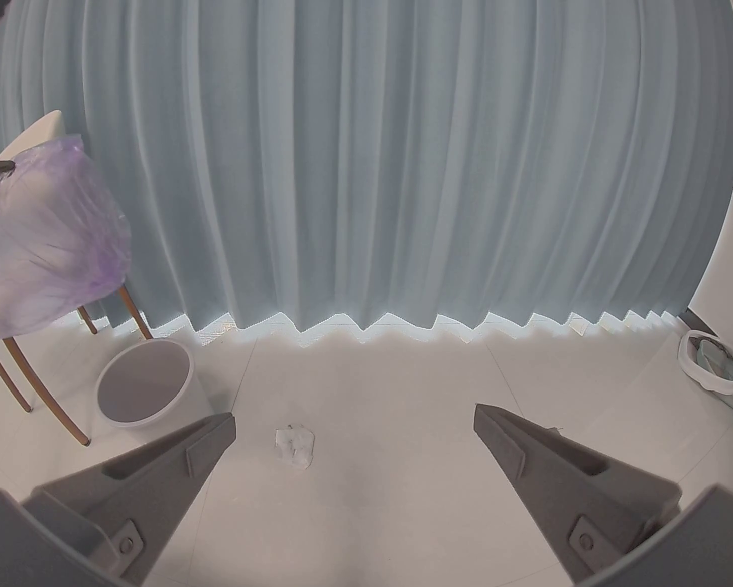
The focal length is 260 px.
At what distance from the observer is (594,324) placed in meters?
0.869

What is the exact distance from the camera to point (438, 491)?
1.493ft

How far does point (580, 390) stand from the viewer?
2.058ft

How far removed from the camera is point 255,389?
67.9 centimetres

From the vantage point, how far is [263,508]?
1.367ft

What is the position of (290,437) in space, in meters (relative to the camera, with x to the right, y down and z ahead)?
(-0.161, 0.311, 0.508)

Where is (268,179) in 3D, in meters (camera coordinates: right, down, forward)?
(-0.256, -0.299, 0.621)

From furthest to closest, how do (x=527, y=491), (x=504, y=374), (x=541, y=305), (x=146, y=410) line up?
(x=541, y=305) > (x=504, y=374) > (x=146, y=410) > (x=527, y=491)

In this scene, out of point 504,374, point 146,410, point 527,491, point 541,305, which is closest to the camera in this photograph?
point 527,491

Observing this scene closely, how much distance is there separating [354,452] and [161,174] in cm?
85.2

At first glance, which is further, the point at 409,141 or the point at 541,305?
the point at 541,305

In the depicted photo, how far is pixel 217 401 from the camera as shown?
632mm

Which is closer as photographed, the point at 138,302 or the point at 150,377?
the point at 150,377

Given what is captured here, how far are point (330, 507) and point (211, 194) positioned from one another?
0.766 meters

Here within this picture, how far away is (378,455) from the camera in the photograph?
535 mm

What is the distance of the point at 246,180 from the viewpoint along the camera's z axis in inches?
24.37

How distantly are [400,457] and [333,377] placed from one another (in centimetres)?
29.6

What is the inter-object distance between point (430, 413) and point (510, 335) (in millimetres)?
446

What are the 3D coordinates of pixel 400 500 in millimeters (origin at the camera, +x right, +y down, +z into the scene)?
(73, 419, 445)

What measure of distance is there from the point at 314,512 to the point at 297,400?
11.57 inches

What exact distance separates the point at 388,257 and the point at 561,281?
593 mm

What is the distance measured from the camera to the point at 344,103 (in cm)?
52.3

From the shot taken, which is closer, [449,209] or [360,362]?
[449,209]
